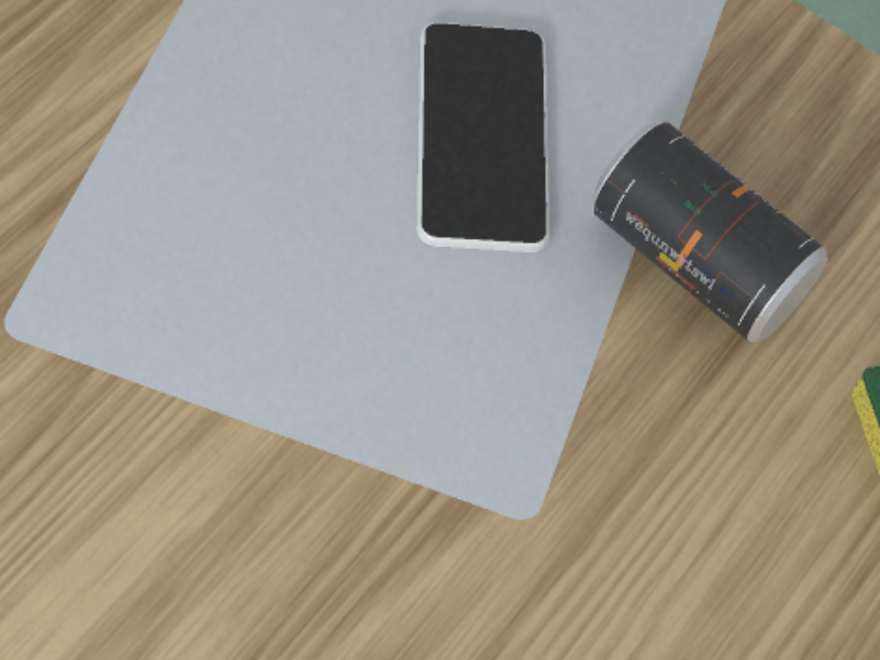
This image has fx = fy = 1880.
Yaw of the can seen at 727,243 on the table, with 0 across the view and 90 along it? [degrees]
43
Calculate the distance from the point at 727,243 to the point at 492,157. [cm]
15
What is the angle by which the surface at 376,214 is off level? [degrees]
0
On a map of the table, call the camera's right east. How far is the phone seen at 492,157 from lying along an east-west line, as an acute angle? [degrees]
89
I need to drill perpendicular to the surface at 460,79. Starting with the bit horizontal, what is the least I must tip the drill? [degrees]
90
